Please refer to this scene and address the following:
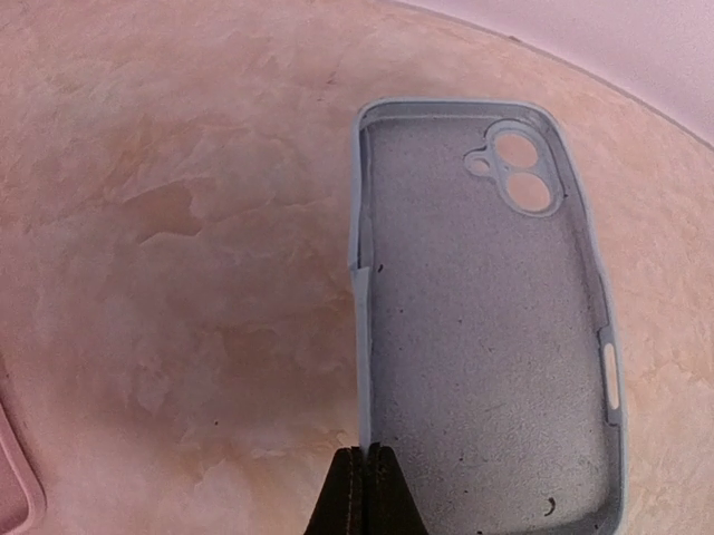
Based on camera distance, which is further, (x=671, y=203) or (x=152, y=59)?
(x=671, y=203)

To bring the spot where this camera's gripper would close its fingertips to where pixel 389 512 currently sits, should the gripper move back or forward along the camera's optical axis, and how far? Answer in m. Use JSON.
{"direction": "back", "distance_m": 0.030}

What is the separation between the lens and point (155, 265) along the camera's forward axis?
6.09 inches

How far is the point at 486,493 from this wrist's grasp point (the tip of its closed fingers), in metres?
0.041

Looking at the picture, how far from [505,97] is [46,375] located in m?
0.287

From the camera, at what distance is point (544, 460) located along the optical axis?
10.5cm

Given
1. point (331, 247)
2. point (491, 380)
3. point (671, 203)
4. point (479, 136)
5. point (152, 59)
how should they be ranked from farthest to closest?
point (671, 203) → point (152, 59) → point (331, 247) → point (479, 136) → point (491, 380)

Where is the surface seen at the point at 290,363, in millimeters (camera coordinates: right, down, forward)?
(-27, 38, 150)

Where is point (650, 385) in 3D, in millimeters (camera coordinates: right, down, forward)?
(161, 64, 169)

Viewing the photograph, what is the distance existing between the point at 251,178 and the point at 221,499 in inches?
5.46

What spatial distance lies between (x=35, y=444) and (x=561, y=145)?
0.266m

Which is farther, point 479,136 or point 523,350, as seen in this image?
point 479,136

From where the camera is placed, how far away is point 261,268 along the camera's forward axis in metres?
0.161

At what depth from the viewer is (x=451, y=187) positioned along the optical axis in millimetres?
125

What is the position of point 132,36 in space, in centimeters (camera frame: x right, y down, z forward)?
(-14.8, -15.2, 19.7)

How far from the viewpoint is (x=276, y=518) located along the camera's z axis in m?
0.129

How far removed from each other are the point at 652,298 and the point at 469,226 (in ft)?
0.509

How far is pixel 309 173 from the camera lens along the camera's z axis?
179 millimetres

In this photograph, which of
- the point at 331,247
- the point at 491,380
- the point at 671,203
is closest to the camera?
the point at 491,380

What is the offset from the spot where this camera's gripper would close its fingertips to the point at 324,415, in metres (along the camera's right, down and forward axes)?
(-0.014, 0.006, 0.052)

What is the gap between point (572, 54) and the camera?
0.825 ft

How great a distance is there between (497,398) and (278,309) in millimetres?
91

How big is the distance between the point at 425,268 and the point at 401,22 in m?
0.198

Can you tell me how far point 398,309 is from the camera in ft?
0.368

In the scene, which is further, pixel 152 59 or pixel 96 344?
pixel 152 59

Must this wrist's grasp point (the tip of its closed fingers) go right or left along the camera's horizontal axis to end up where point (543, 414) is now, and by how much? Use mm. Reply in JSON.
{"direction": "right", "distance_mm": 57}

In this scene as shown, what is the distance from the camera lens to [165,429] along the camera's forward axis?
134 mm
